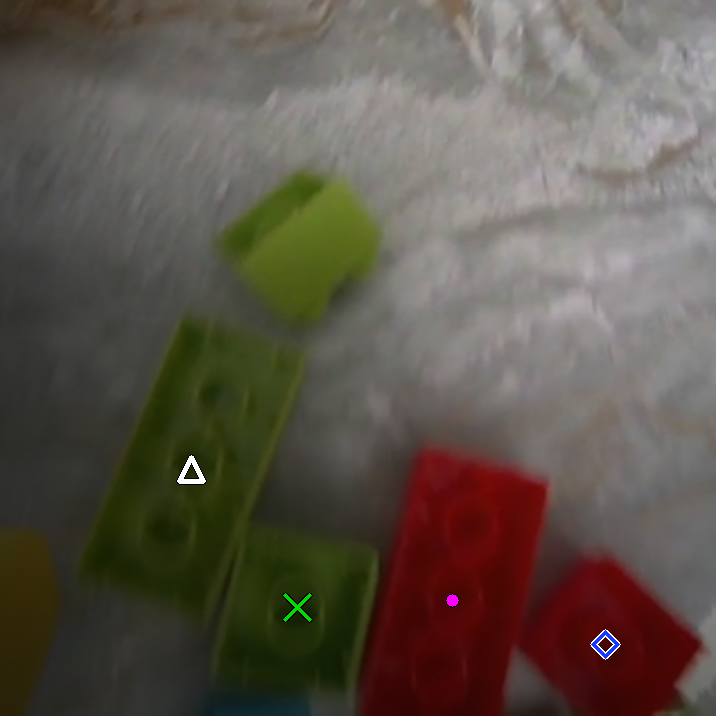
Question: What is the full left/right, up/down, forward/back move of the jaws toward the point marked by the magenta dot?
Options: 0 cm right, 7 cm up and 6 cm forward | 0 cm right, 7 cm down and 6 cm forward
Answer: 0 cm right, 7 cm down and 6 cm forward

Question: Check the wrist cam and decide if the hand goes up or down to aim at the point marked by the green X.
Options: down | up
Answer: down

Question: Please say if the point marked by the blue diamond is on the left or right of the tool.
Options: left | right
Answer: right

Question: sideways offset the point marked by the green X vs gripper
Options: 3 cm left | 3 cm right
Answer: 3 cm left

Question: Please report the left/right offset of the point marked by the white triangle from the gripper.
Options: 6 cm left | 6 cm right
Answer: 6 cm left

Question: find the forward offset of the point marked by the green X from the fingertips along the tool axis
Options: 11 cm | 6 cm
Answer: 6 cm

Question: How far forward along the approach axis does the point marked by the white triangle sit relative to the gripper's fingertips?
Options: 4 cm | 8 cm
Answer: 8 cm

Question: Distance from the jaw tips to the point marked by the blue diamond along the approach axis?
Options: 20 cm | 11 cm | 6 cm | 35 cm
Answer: 6 cm

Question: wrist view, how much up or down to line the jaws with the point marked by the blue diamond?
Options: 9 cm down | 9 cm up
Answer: 9 cm down

